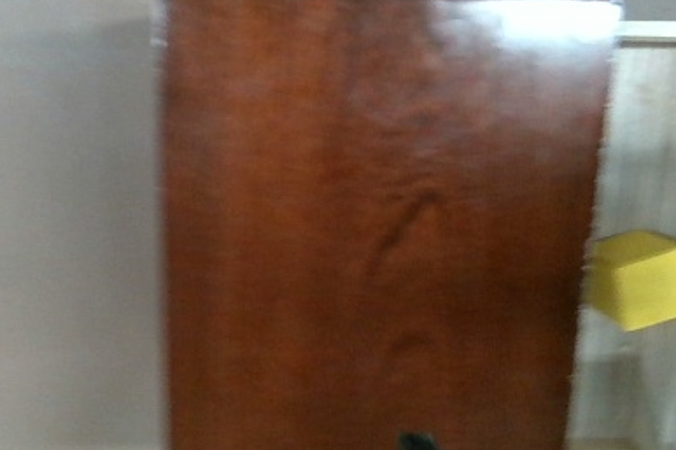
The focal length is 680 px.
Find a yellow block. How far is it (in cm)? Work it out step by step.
Location: (643, 279)
Edge pixels: (635, 232), (646, 326)
Size in the image = √((646 - 635)² + (326 - 232)²) = 95 px
True size ≈ 6.6 cm
Depth = focal length × true size / size in the image = 680 × 6.6 / 95 = 47.2 cm
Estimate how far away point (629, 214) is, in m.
0.50
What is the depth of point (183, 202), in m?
0.40
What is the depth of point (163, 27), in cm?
37.4
